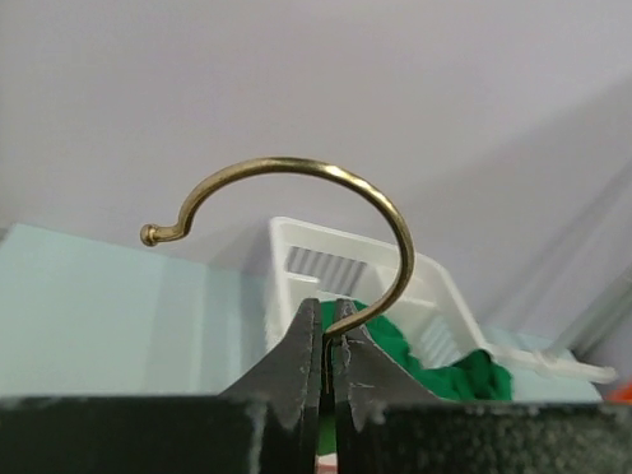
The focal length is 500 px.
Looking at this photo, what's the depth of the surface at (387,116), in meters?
Approximately 0.743 m.
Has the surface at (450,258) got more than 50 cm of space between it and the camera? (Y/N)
Y
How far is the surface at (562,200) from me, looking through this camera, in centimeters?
It's roughly 86.6 cm from the lens.
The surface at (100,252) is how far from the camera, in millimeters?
Maybe 790 mm.
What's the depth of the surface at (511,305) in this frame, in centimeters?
It's 100.2 cm away.
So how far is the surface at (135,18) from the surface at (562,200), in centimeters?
My estimate is 73.3 cm.
